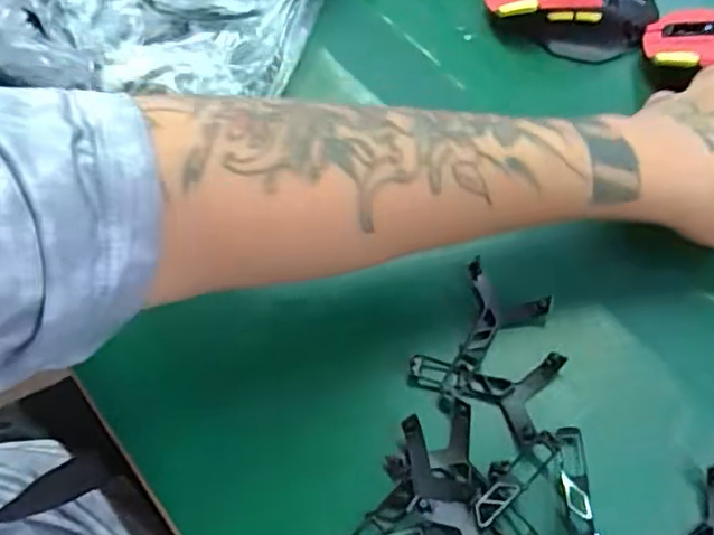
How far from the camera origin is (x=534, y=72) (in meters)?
0.48

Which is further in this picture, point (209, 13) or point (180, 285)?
point (209, 13)

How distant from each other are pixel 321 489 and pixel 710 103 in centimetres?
28.9

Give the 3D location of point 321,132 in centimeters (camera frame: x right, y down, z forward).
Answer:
(-1.5, -5.7, 29.1)

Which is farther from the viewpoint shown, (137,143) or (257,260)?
(257,260)

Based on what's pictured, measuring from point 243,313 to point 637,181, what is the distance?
229 millimetres

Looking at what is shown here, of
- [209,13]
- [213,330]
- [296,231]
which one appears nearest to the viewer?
[296,231]

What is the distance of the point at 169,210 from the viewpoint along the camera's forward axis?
282 millimetres

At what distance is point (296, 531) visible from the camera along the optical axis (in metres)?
0.35

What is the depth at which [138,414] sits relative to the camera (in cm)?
38.8

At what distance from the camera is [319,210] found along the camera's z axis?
29.1 centimetres

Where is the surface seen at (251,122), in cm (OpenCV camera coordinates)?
(-4.3, -6.0, 28.6)

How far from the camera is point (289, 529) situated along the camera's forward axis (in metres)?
0.35

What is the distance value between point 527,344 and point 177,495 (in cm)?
20.3

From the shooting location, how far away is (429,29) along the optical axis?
19.57 inches

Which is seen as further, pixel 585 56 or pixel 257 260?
pixel 585 56

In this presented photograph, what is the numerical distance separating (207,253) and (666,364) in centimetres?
24.6

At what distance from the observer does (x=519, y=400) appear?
359 millimetres

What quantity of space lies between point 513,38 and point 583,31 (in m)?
0.05

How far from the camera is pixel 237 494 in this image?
36.6cm

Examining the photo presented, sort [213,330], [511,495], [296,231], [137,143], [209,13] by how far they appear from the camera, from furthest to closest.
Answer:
1. [209,13]
2. [213,330]
3. [511,495]
4. [296,231]
5. [137,143]

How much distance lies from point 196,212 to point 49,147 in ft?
0.19

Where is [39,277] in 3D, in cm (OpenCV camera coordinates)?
(-11.6, 0.3, 25.9)
